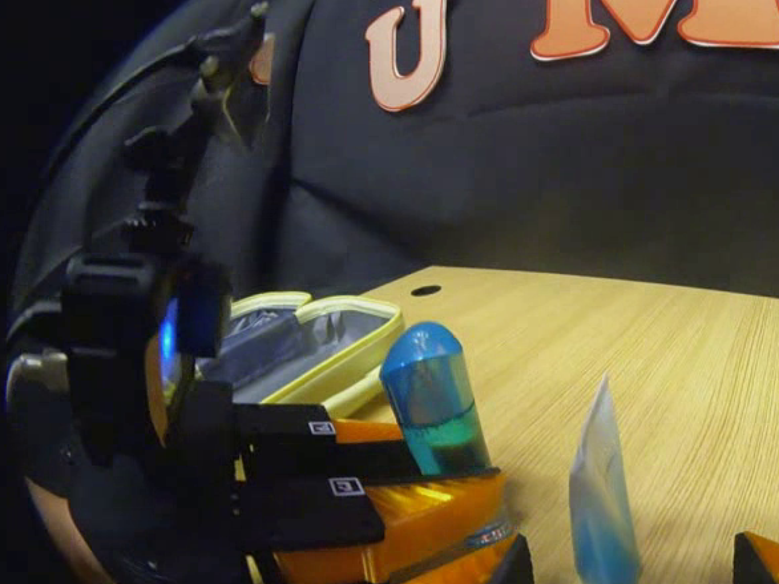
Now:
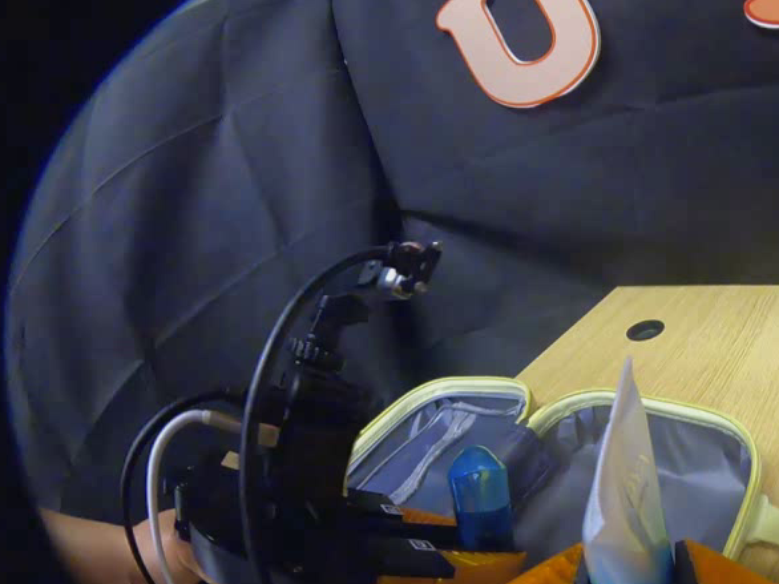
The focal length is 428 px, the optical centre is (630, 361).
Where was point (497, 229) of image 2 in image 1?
[353, 204]
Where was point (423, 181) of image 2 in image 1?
[314, 159]
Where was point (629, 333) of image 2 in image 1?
[414, 291]
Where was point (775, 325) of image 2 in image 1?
[512, 294]
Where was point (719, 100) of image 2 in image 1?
[503, 117]
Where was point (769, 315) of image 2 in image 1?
[513, 288]
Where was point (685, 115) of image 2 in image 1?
[481, 127]
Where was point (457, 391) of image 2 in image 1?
[270, 304]
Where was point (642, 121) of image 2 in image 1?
[455, 130]
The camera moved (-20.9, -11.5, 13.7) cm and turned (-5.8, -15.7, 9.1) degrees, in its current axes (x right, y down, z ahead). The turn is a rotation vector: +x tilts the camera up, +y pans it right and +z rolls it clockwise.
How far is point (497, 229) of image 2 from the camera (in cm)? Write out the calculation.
In image 1: (353, 204)
Lens distortion: too large to triangulate
Depth ≈ 66.4 cm
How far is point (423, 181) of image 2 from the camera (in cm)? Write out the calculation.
In image 1: (314, 159)
Lens distortion: too large to triangulate
Depth ≈ 64.0 cm
